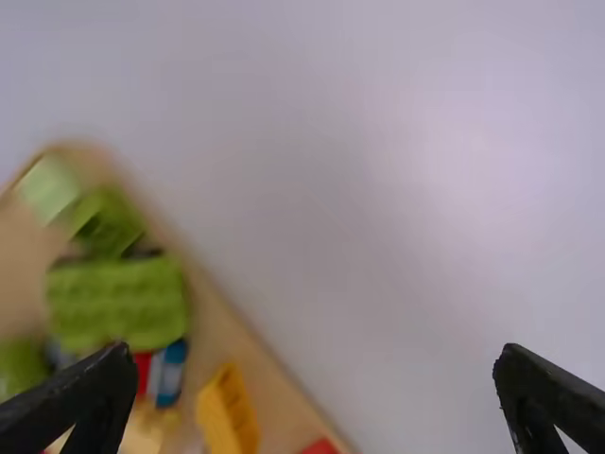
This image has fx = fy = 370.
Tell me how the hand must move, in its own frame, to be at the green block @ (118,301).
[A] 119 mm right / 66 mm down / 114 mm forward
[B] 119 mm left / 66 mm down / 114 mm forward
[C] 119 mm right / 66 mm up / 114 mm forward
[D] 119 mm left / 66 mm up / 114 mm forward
B
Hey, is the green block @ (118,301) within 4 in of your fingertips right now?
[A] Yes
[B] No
B
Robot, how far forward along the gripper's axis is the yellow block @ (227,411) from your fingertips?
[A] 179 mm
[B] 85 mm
B
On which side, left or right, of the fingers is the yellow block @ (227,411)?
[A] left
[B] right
A
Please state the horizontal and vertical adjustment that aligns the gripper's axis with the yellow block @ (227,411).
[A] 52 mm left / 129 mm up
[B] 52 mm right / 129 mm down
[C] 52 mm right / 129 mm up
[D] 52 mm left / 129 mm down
D
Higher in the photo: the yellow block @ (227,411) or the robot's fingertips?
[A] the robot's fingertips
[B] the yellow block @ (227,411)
A
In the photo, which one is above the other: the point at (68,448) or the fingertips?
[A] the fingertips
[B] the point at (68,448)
A
